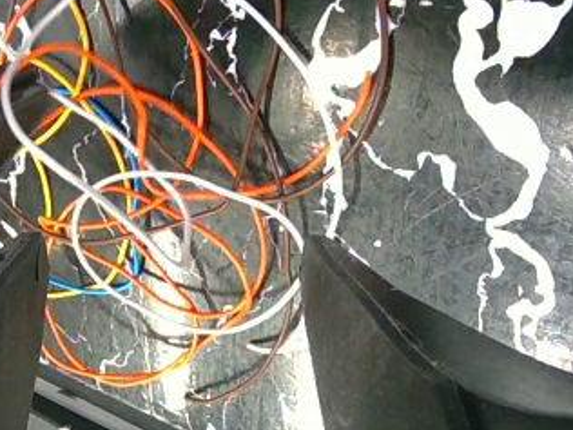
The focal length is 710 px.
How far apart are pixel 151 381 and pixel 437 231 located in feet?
0.521

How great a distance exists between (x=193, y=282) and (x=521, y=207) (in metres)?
0.121

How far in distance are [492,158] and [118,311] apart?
0.557ft

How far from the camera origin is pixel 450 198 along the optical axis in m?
0.202

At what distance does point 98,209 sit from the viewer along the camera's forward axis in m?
0.268

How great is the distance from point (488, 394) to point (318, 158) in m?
0.146

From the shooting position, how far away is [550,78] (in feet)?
0.571

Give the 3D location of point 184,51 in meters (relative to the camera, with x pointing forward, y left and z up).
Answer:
(0.214, 0.031, 0.050)

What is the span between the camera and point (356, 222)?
21.9 cm

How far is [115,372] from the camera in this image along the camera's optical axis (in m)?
0.319

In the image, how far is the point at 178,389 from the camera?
0.303 meters

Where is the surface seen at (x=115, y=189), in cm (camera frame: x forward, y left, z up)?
(25.5, 6.3, 0.9)

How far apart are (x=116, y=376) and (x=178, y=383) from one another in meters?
0.034

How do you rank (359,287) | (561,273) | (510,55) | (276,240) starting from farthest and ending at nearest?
(276,240) → (561,273) → (510,55) → (359,287)

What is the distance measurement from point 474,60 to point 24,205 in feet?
0.630

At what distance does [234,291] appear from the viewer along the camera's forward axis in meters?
0.257

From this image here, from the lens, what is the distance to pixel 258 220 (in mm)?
234

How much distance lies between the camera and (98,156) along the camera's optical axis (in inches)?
9.96

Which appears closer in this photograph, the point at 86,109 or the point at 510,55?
the point at 510,55

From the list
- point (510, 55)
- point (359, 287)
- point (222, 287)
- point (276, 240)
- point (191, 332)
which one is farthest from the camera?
point (191, 332)

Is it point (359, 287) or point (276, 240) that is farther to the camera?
point (276, 240)

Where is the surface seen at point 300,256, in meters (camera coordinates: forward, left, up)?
(0.236, -0.004, -0.013)

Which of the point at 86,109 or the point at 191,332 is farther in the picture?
the point at 191,332
